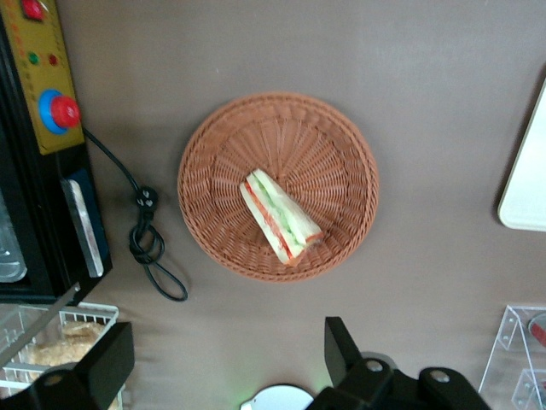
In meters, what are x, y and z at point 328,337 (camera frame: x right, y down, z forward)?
(0.023, 0.055, 0.142)

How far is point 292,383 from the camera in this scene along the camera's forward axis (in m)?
0.693

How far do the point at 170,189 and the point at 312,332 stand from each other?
14.96 inches

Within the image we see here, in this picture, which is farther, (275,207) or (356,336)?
(356,336)

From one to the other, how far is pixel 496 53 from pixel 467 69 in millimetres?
41

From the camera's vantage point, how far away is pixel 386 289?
1.964ft

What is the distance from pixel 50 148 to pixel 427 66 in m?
0.525

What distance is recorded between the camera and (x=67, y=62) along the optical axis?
467 millimetres

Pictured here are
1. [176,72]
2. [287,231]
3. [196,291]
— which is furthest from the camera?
[196,291]

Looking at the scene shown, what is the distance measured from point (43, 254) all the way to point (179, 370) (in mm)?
387

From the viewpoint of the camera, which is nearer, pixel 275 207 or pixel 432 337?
pixel 275 207

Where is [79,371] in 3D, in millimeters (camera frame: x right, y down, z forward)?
(-64, 54, 108)

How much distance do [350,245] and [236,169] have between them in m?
0.209

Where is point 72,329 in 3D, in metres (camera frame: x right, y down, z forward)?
(-0.382, 0.226, 0.619)

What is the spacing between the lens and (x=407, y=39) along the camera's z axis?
17.74 inches

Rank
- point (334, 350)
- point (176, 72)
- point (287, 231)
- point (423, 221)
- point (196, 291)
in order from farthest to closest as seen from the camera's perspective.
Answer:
point (196, 291), point (423, 221), point (176, 72), point (287, 231), point (334, 350)

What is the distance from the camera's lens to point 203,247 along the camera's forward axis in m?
0.521

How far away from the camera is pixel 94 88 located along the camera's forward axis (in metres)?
0.492

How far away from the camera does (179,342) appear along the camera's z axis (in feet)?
2.187

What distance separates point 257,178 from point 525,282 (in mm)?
507

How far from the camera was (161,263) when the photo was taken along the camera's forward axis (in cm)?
60.0

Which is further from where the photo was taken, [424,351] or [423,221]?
[424,351]

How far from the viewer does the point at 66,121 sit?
17.32 inches
